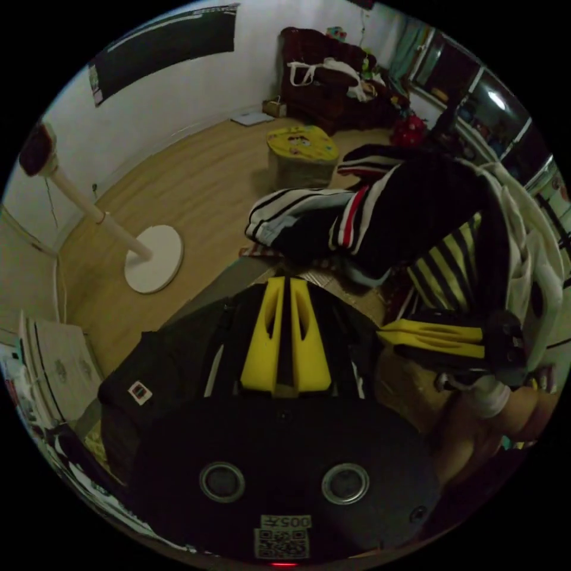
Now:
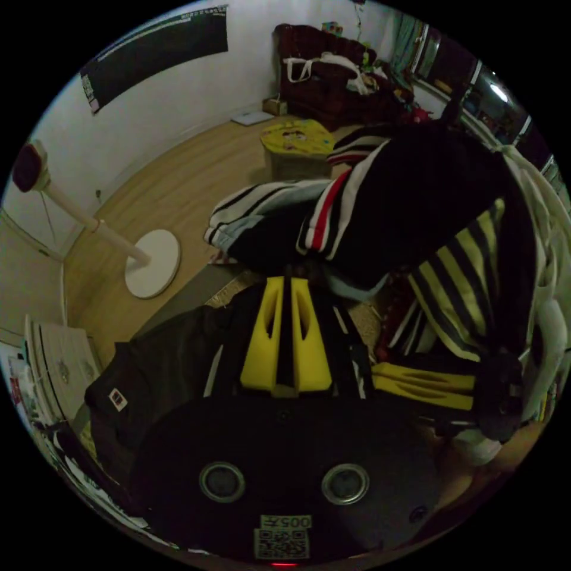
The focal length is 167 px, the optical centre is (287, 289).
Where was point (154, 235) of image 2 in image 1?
[156, 230]
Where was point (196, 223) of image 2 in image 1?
[199, 220]
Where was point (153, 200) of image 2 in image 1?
[154, 194]
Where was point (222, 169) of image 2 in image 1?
[227, 166]
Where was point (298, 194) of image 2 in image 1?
[325, 201]
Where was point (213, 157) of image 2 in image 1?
[218, 154]
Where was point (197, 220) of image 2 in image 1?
[199, 217]
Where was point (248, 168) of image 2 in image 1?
[254, 166]
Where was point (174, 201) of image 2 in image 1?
[176, 196]
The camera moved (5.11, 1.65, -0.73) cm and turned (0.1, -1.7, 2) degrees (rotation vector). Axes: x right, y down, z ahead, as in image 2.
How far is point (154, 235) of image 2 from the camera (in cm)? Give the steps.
Same point in image 1: (156, 230)
Lens distortion: too large to triangulate
Depth ≈ 99.0 cm
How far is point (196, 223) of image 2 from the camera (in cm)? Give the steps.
Same point in image 1: (199, 220)
Lens distortion: too large to triangulate
Depth ≈ 109.3 cm
